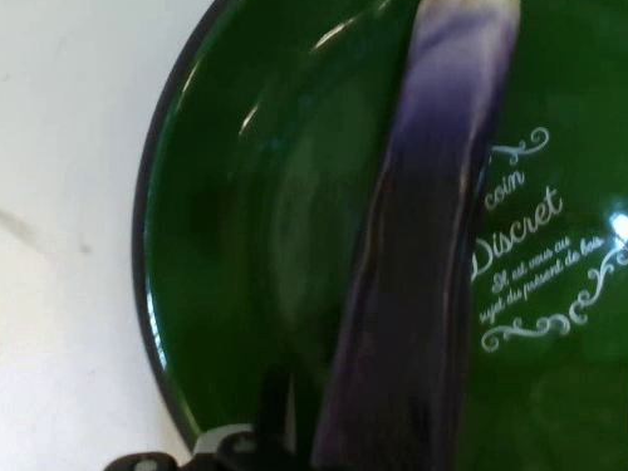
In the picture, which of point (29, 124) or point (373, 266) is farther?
point (29, 124)

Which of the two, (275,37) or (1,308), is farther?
(1,308)

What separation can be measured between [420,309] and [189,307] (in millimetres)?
79

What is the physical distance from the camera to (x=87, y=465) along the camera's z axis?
0.276 meters

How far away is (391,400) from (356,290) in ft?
0.108

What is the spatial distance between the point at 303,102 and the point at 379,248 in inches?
2.34

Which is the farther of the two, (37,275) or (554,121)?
(37,275)

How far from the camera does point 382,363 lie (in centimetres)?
21.6

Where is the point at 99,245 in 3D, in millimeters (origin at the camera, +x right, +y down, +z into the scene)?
(-77, 4, 274)

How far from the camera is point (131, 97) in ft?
0.888

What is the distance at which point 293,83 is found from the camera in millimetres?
247

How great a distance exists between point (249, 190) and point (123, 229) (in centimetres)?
5.2

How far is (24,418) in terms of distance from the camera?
280 mm

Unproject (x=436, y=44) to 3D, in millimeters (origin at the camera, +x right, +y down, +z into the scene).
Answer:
(36, -56, 223)

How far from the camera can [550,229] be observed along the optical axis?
24.1 centimetres

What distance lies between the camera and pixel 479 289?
245 mm

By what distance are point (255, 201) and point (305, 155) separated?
0.075 feet

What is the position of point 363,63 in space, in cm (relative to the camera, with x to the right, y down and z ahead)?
(1.6, -5.5, 24.6)

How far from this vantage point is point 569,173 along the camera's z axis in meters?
0.239

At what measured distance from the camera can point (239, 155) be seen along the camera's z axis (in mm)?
250

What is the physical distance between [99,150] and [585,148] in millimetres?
165
